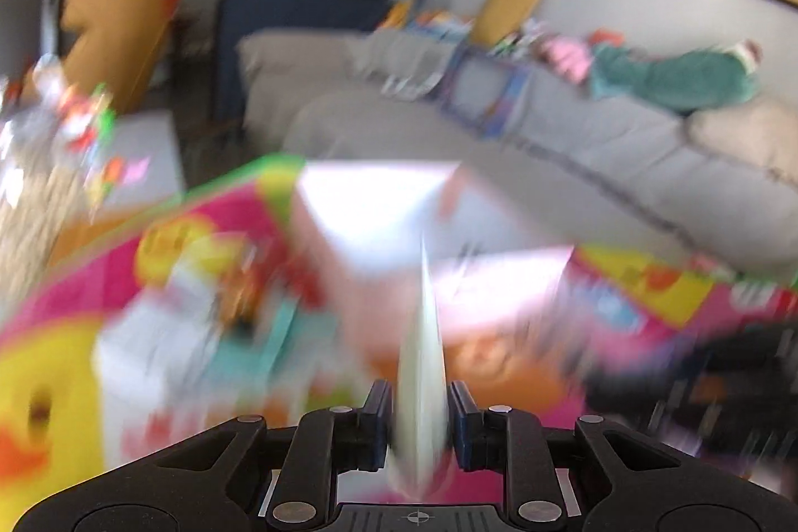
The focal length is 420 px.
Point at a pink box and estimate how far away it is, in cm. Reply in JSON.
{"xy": [360, 219], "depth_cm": 46.1}
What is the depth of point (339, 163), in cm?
104.0
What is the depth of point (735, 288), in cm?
46.6
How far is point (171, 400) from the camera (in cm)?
23.6
